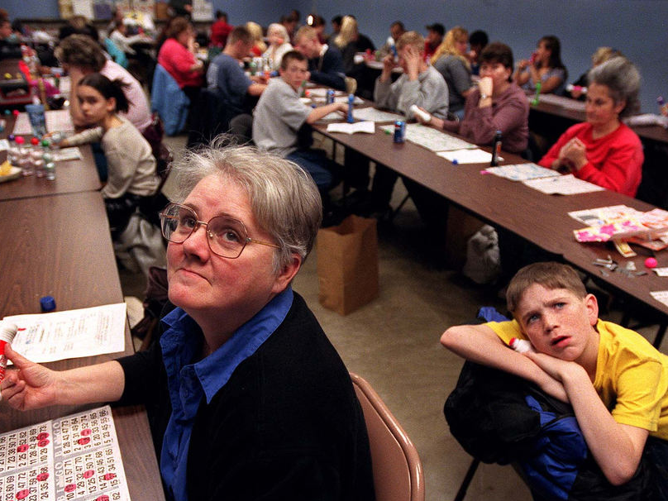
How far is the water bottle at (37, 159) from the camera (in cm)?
265.2
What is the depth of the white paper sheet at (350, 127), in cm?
373.4
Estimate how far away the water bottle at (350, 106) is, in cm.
391.8
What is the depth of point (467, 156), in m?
3.123
